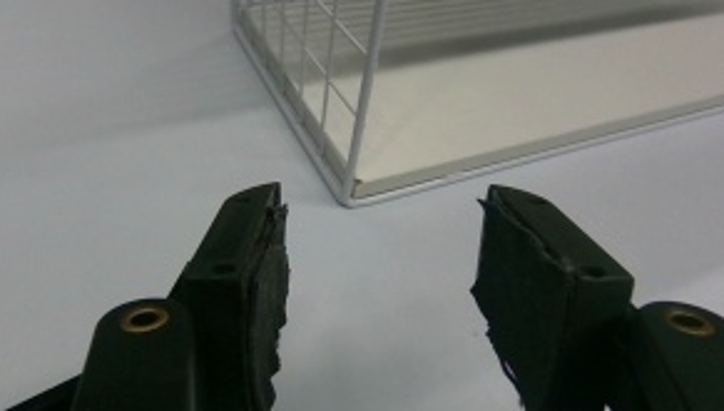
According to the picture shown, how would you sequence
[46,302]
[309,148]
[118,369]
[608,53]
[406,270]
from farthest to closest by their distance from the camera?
[608,53]
[309,148]
[406,270]
[46,302]
[118,369]

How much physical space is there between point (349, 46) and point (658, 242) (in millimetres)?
182

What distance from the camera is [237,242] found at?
8.4 centimetres

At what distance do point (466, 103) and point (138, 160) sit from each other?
163 mm

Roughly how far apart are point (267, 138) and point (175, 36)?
0.351 feet

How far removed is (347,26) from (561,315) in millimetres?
269

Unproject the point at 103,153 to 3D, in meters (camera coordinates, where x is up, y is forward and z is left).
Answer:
(0.024, 0.239, 0.118)

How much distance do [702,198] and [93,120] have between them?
0.30m

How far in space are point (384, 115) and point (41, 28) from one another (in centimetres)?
20.7

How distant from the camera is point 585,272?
0.08 m

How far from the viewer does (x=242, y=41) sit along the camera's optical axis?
0.32 meters

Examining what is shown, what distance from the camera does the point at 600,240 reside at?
0.800ft

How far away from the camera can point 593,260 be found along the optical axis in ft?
0.27

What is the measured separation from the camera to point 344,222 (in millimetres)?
230

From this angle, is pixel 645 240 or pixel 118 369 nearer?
pixel 118 369

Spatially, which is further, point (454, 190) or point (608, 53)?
point (608, 53)

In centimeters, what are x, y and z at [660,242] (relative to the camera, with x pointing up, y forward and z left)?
(-1.7, 24.8, -13.3)

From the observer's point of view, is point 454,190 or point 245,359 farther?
point 454,190

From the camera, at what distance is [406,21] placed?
330 millimetres

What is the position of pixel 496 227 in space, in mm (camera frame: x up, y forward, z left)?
(-4, 102, -25)

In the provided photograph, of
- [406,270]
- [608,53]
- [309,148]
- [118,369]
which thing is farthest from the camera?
[608,53]

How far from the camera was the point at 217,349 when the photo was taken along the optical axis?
77mm

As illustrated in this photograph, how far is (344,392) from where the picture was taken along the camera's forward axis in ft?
0.58
